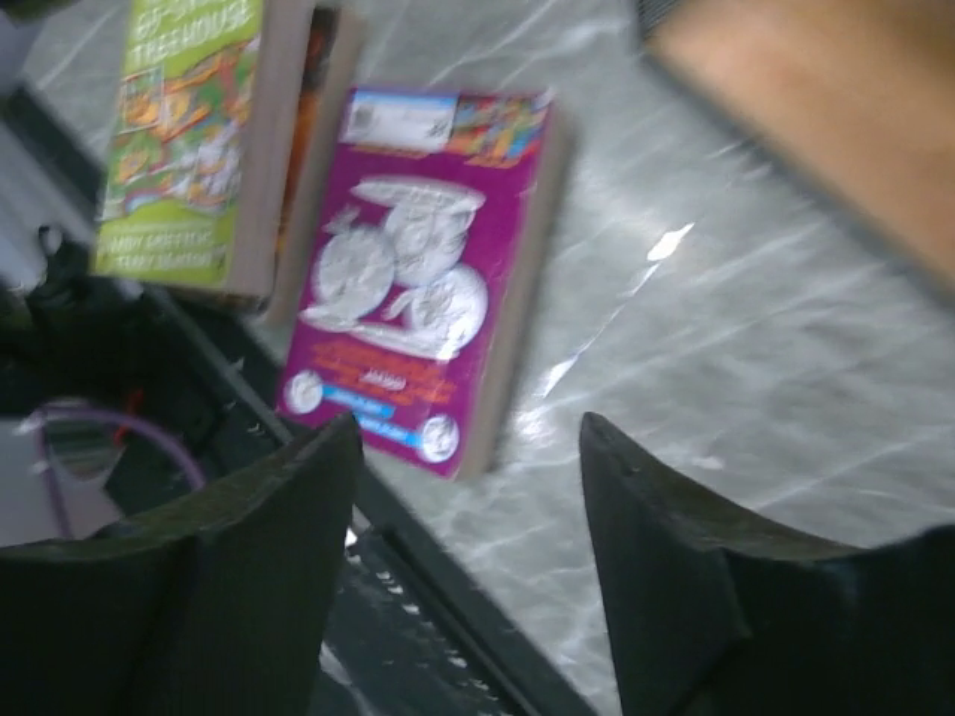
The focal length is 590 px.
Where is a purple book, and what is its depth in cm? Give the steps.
Location: (442, 193)
Edges: (379, 449), (466, 94)
Span in pixels = √((466 − 379)² + (449 − 94)²) = 366 px
Physical span ≈ 19.3 cm
Distance = focal length × physical span ÷ span in pixels = 590 × 19.3 ÷ 366 = 31.1 cm
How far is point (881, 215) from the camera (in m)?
0.251
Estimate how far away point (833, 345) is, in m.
0.268
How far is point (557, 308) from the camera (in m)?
0.314
